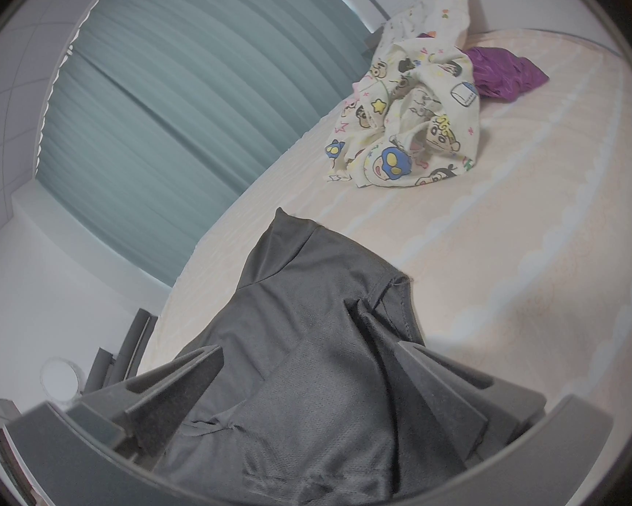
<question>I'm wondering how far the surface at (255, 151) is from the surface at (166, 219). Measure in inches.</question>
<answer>About 44.0 inches.</answer>
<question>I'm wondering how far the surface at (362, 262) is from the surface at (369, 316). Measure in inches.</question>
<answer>About 2.1 inches.</answer>
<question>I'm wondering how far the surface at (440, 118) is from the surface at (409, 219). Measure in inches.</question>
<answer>About 4.3 inches.</answer>
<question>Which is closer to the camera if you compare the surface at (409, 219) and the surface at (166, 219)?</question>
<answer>The surface at (409, 219).</answer>
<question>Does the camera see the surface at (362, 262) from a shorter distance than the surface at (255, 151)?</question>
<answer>Yes.</answer>
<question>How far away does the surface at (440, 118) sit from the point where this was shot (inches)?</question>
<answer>About 5.7 inches.</answer>
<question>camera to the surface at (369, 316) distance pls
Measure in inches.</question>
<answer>About 5.3 inches.</answer>
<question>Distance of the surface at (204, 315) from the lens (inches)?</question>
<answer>About 14.6 inches.</answer>
